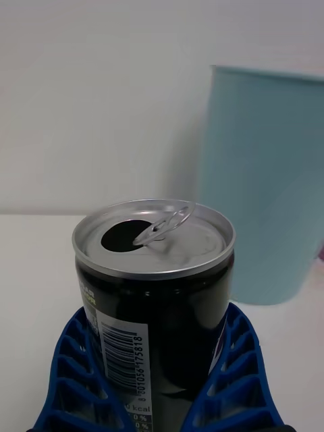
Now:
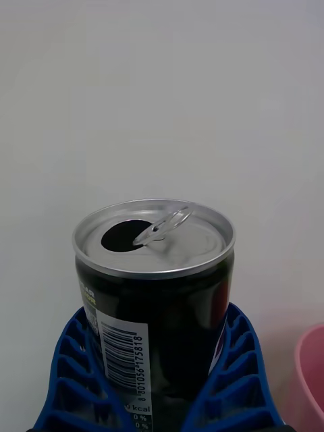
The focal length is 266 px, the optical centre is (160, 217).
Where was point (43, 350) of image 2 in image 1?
[194, 67]
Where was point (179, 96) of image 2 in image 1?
out of view
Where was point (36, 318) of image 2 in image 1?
[196, 34]
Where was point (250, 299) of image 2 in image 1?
out of view
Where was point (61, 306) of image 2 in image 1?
[214, 25]
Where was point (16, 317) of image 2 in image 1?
[184, 30]
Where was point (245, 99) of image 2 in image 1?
out of view
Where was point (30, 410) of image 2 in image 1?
[175, 122]
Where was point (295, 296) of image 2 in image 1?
out of view
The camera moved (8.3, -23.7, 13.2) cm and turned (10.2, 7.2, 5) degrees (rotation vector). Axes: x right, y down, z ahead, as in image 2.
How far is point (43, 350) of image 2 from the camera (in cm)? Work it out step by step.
In image 1: (194, 67)
Lens distortion: small
Corrected for the turn = (194, 67) rotated by (-10.2, -7.2, -5) degrees = (149, 124)
Parallax in y = 124 - 350 = -226 px
Pixels from centre = 124 - 217 = -93 px
Depth = (focal length × move down - pixels from centre × move ahead) / parallax = (266 × (-23.7) - (-93) × 13.2) / (-226) = (-6304.2 - (-1227.6)) / (-226) = -5076.6 / (-226) = 22.5 cm
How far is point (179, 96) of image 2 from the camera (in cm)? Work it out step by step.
In image 1: out of view, so can't triangulate
Depth by eye ≈ 19.5 cm
